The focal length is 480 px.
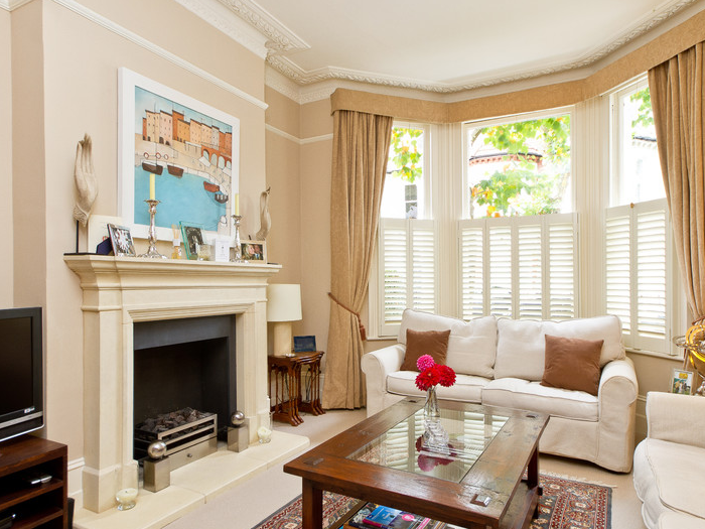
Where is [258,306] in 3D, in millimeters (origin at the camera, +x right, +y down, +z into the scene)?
(-703, 319, 3569)

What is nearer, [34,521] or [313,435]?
[34,521]

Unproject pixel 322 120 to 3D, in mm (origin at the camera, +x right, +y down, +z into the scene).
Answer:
(-292, -1431, 4798)

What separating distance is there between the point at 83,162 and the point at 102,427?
136 centimetres

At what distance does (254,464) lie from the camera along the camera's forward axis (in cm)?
304

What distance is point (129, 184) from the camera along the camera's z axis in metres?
2.77

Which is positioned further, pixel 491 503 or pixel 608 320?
pixel 608 320

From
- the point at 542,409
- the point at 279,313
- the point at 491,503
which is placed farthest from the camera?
the point at 279,313

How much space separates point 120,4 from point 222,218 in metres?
1.37

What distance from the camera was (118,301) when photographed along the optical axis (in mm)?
2540

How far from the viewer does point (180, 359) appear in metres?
3.33

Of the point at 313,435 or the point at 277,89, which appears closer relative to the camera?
the point at 313,435

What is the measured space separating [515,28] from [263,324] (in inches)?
119

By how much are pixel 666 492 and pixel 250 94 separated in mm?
3565

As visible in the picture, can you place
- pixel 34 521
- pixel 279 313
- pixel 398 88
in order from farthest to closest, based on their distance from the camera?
pixel 398 88, pixel 279 313, pixel 34 521

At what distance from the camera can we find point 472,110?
15.4 ft

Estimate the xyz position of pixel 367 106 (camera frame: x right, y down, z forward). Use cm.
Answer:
(14, -151, 462)

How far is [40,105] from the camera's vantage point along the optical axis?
2417 millimetres

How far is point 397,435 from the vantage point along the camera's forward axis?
7.45ft

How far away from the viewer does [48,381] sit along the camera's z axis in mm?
2377

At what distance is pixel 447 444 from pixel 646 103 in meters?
3.30

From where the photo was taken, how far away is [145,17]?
2942mm

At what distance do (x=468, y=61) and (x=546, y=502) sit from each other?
11.8 feet
